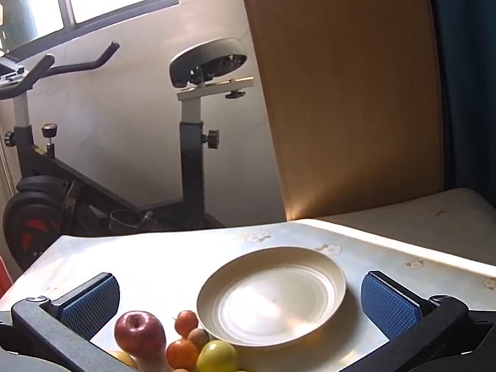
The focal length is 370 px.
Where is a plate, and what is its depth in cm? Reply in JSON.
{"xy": [327, 278], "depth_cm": 47.3}
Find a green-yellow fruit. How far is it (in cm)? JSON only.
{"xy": [218, 356], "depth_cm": 35.9}
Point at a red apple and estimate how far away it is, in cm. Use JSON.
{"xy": [139, 331], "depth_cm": 39.7}
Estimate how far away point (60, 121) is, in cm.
133.6
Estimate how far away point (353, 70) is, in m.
0.577
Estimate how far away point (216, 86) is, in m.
0.929
